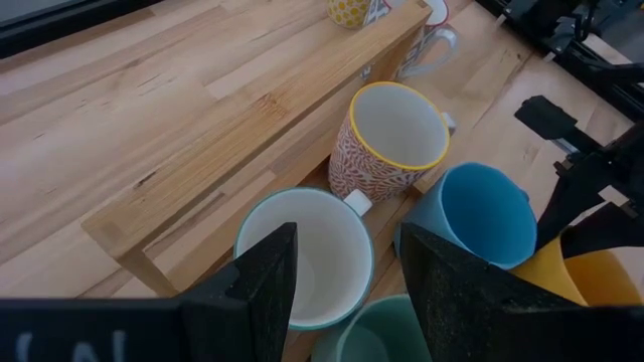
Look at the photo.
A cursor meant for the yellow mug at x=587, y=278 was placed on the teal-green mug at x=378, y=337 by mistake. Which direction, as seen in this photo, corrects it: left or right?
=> Right.
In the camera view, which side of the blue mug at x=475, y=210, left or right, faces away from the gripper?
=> Right.
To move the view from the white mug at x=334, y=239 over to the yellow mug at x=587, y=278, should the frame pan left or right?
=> Right.
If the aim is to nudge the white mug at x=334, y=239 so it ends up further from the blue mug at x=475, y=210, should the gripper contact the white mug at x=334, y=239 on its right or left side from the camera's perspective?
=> Right.
